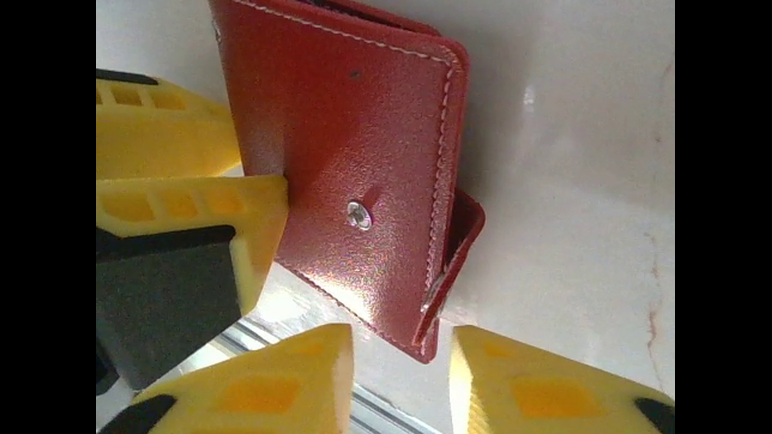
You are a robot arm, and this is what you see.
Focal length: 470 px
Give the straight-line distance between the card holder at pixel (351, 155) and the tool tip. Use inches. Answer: 1.9
